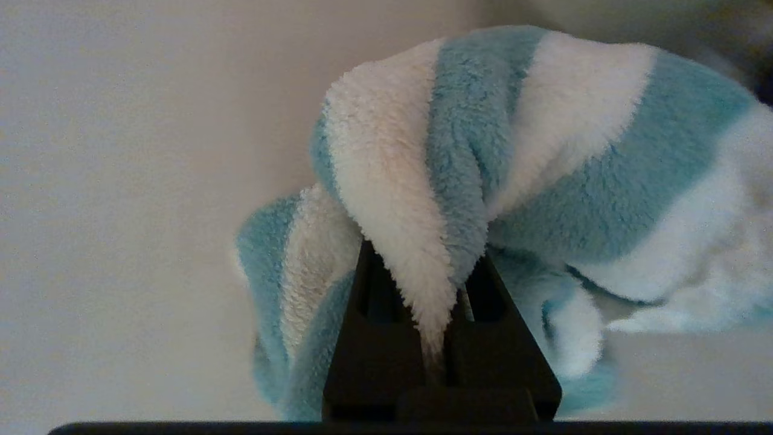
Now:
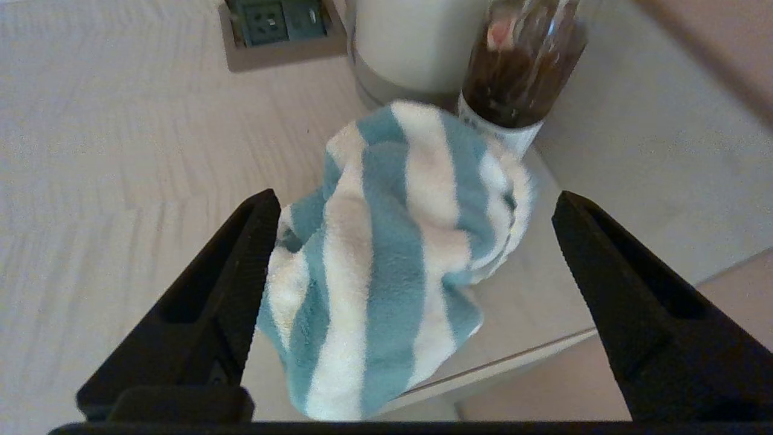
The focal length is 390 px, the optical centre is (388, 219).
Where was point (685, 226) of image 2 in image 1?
out of view
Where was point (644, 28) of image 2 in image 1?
out of view
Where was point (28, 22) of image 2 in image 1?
out of view
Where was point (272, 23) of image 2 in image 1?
out of view
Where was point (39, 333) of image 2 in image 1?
out of view
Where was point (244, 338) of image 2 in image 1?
on the gripper
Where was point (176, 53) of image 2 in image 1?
out of view
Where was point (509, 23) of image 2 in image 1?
out of view
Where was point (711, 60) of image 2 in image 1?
out of view
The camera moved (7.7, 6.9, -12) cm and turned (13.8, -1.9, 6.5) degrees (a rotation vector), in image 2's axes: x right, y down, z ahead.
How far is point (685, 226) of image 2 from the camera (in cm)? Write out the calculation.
In image 1: out of view, so can't triangulate
Depth by eye ≈ 24.4 cm
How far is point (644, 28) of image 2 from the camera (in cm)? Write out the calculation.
In image 1: out of view, so can't triangulate
Depth by eye ≈ 23.5 cm
